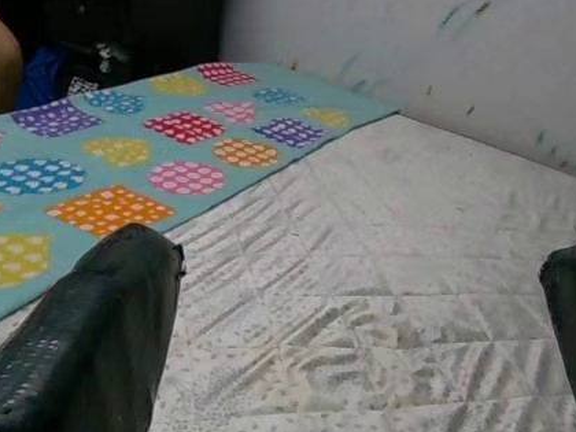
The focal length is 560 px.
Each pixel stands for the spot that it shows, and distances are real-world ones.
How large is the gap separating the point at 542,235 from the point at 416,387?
0.523m

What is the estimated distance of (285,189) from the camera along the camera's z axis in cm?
97.0

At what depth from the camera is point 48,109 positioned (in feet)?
3.612

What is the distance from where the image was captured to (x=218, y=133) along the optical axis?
3.732 ft

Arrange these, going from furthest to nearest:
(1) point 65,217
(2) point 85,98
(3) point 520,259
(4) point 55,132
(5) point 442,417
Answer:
(2) point 85,98 → (4) point 55,132 → (3) point 520,259 → (1) point 65,217 → (5) point 442,417

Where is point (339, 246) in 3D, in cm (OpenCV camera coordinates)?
(7.8, 4.6, 83.5)

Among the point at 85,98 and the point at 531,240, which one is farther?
the point at 85,98

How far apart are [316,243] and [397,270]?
0.414 feet

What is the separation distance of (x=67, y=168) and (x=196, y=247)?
0.298 m

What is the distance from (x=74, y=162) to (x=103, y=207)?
0.157 metres

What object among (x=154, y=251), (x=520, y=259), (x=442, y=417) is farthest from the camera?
(x=520, y=259)

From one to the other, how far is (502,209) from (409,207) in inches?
8.04

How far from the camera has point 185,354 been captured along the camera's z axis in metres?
0.592

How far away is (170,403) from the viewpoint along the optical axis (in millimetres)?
531

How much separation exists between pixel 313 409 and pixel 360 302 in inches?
7.81

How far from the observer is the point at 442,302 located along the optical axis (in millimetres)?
747

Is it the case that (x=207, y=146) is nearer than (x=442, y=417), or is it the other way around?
(x=442, y=417)

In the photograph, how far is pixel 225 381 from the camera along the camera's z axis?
0.565 metres

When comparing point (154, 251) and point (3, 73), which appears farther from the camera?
point (3, 73)

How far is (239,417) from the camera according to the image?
0.527m

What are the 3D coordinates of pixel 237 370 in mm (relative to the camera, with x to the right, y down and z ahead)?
(-52, 162, 581)

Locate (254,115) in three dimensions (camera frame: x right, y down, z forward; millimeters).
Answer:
(-73, -222, 1251)

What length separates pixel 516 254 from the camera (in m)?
0.898
